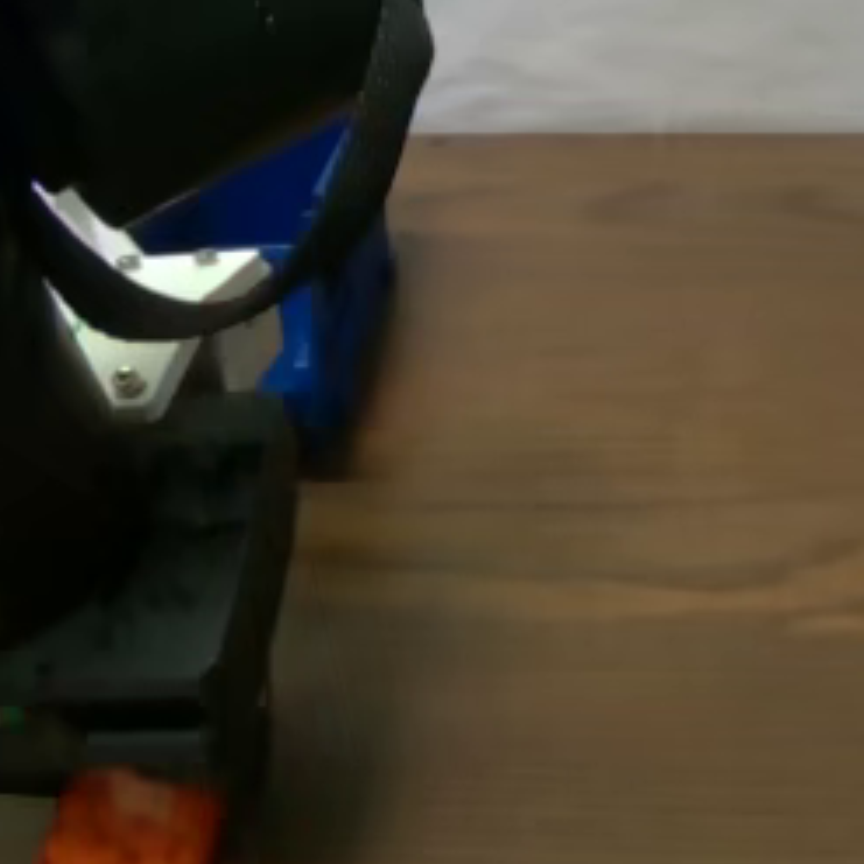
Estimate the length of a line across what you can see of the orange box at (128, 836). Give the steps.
Real span ≈ 3.6 cm
Edge pixels: (47, 836), (218, 836)
Apparent span = 218 − 47 = 171 px
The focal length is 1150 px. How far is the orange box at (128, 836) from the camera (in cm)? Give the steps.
Depth = focal length × real span / apparent span = 1150 × 3.6 / 171 = 24.2 cm
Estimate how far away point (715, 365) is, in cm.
42.6
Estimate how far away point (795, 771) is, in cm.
27.8
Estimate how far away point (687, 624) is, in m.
0.319
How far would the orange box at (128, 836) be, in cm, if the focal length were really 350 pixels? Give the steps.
Depth = focal length × real span / apparent span = 350 × 3.6 / 171 = 7.4 cm
